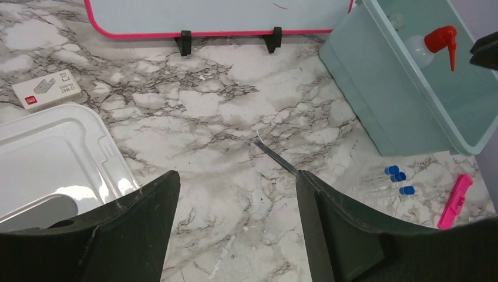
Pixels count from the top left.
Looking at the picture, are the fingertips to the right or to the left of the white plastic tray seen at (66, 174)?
right

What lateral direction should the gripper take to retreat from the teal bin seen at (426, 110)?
left

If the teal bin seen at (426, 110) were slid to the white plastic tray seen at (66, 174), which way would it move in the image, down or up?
down

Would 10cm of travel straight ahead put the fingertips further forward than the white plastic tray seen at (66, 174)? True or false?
true

